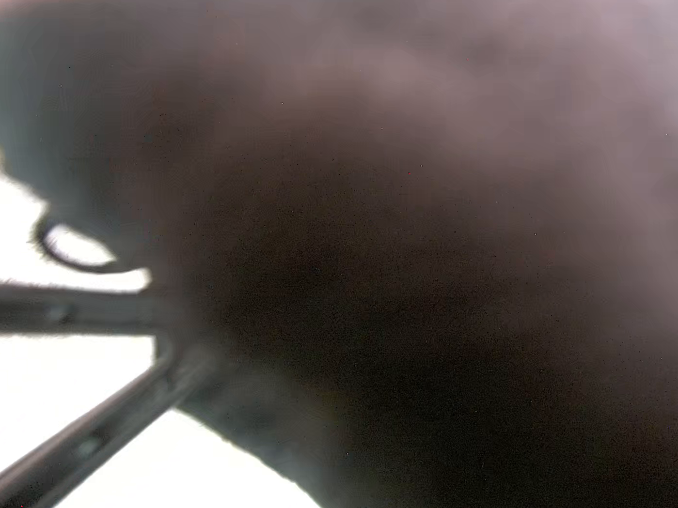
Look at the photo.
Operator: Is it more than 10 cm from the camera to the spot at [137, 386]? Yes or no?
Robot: no
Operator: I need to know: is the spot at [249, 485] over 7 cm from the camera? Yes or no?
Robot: yes
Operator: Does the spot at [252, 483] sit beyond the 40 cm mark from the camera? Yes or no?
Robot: no
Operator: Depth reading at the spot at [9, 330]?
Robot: ~7.2 cm
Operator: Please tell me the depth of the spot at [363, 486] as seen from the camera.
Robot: ~6.5 cm
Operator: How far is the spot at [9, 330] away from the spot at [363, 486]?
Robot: ~7.3 cm
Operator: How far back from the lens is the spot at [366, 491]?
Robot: ~6.4 cm
